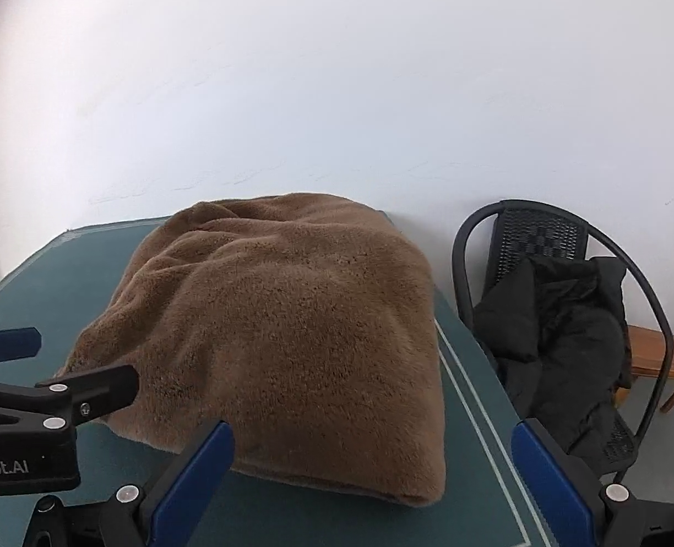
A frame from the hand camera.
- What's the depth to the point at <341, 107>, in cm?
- roughly 63.3 cm
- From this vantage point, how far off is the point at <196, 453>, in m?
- roughly 0.081 m
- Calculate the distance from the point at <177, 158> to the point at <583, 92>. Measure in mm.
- roughly 948 mm
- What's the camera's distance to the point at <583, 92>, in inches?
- roughly 22.8 in
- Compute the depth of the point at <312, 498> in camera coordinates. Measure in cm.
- roughly 15.1 cm
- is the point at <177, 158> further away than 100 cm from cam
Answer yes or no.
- no
